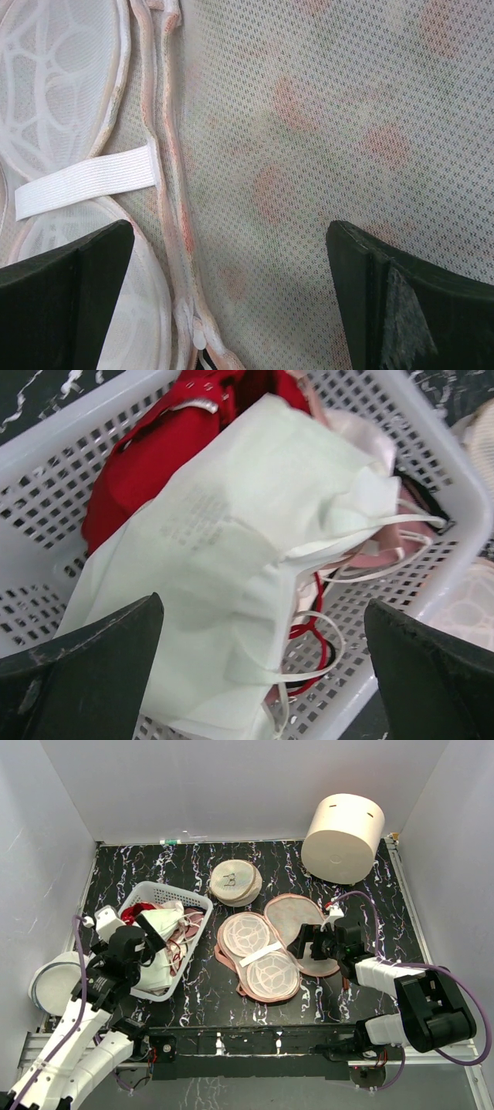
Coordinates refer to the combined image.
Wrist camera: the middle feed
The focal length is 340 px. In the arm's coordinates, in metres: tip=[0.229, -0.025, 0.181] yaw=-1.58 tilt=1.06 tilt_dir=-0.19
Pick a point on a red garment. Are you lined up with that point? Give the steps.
Red garment: at (151, 456)
Where the gripper would land if lowered straight down: (231, 609)
Offset right in the picture ≈ -0.052 m
Offset up in the picture ≈ 0.090 m
Picture right, in the arm's axes = (cos(yaw), sin(yaw)) = (cos(-1.58), sin(-1.58)) = (-0.009, -1.000)
Picture up, in the arm's axes = (-sin(yaw), cos(yaw)) = (1.000, -0.009)
Move = offset right × picture right + offset up × picture up = -0.052 × (-0.009, -1.000) + 0.090 × (1.000, -0.009) = (0.090, 0.051) m
New position = tip + move = (0.229, -0.025) + (0.090, 0.051) = (0.319, 0.026) m
Distance to move = √(0.090² + 0.051²) = 0.103 m
Lined up (within 0.02 m)? 0.103 ≥ 0.02, so no
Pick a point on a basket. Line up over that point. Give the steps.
Basket: at (442, 465)
Where the gripper would land if lowered straight down: (231, 609)
Offset right in the picture ≈ 0.186 m
Offset up in the picture ≈ 0.125 m
Picture right, in the arm's axes = (cos(yaw), sin(yaw)) = (cos(-1.58), sin(-1.58)) = (-0.009, -1.000)
Picture up, in the arm's axes = (-sin(yaw), cos(yaw)) = (1.000, -0.009)
Move = offset right × picture right + offset up × picture up = 0.186 × (-0.009, -1.000) + 0.125 × (1.000, -0.009) = (0.123, -0.187) m
New position = tip + move = (0.229, -0.025) + (0.123, -0.187) = (0.352, -0.212) m
Distance to move = √(0.123² + (-0.187)²) = 0.224 m
Lined up to begin with (within 0.02 m)? 0.224 ≥ 0.02, so no
